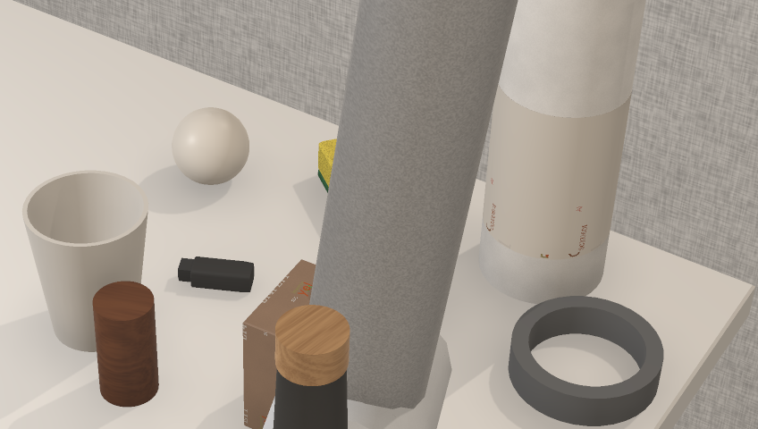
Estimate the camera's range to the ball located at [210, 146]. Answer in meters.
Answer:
1.213 meters.
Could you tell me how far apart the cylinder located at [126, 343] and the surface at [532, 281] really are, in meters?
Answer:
0.284 meters.
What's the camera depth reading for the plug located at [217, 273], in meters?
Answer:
1.148 meters.
